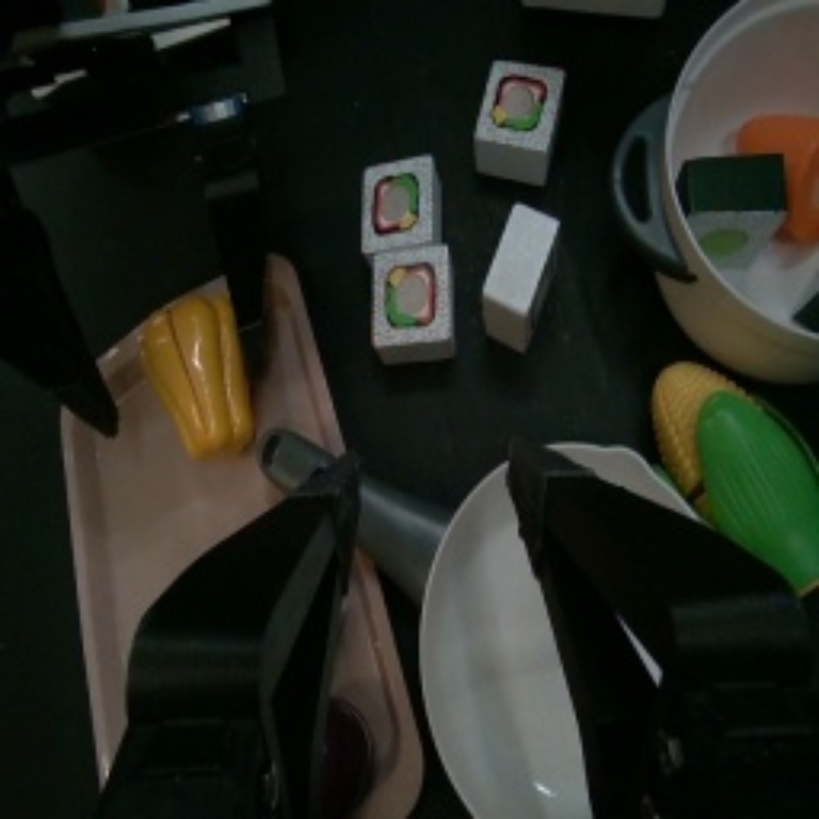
1. If we cropped this photo down to only its left half, would the part of the pink tray near (142, 510) still be in it? Answer in JSON.
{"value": "yes"}
2. Ignoring the half of the frame that the part of the pink tray near (142, 510) is in, which half remains to look at, left or right? Answer in JSON.
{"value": "right"}
